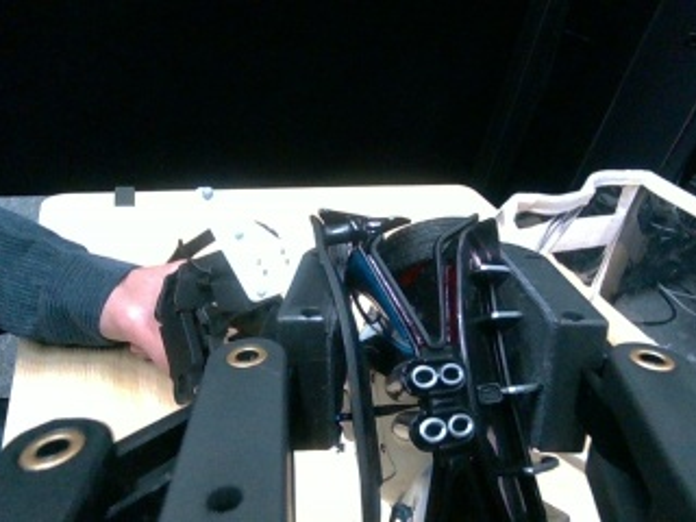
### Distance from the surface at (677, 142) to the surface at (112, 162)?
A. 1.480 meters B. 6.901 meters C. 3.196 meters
A.

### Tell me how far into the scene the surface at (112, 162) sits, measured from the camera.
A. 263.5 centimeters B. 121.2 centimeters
B.

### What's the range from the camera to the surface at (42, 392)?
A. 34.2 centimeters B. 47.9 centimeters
A.

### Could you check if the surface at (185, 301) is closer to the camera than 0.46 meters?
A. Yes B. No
A.

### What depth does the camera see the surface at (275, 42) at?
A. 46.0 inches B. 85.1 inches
A.

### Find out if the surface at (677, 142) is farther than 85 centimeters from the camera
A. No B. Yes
B.

